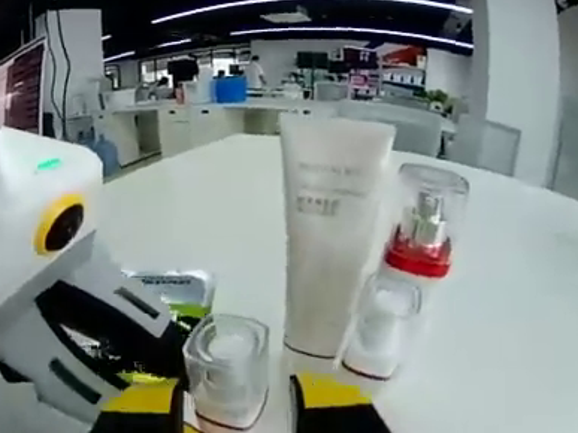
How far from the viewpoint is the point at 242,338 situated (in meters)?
0.11

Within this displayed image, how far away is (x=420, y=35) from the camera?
4.75 meters

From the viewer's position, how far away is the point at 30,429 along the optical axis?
0.434 feet

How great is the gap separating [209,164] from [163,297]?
1.756ft

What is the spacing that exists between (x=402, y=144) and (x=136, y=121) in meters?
3.42

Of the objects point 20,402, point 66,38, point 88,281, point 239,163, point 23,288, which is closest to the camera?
point 23,288

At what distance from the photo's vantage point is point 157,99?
3.79 m

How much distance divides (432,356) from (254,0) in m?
5.38

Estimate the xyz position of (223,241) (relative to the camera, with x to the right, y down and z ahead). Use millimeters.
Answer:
(-89, 33, 420)

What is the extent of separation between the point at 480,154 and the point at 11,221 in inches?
76.27

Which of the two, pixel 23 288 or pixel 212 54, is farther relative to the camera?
pixel 212 54

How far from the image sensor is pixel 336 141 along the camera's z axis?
15.6cm

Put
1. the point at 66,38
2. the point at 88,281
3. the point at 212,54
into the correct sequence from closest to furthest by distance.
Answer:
the point at 88,281 < the point at 66,38 < the point at 212,54

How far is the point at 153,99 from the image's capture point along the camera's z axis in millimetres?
3755

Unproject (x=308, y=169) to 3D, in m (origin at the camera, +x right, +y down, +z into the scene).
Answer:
(0.010, -0.025, 0.163)

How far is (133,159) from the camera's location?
3523mm

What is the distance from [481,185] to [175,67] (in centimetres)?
419.6

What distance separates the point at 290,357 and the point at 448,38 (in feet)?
20.60

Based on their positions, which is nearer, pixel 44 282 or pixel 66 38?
pixel 44 282

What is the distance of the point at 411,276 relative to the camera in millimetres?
153

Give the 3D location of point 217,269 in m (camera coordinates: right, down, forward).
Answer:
(-0.083, 0.062, 0.355)

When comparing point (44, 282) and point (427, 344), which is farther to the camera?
point (427, 344)

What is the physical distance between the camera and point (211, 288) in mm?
319
